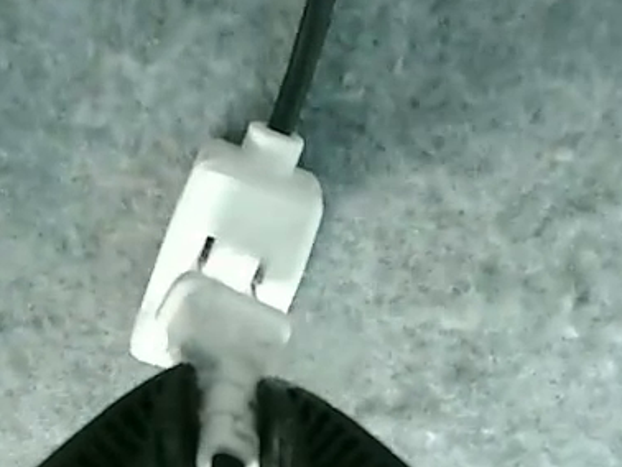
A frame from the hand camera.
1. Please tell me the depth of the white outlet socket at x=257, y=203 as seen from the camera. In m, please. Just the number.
0.150
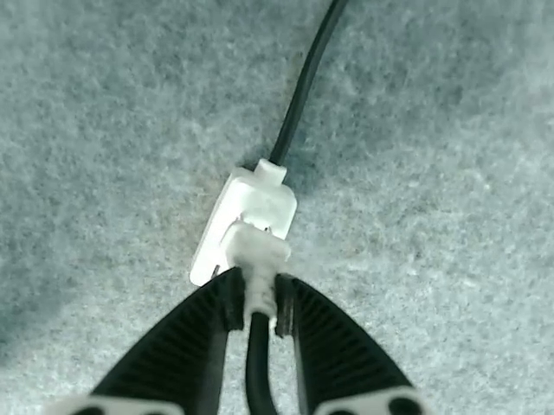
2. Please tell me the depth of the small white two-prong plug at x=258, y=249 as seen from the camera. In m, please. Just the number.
0.135
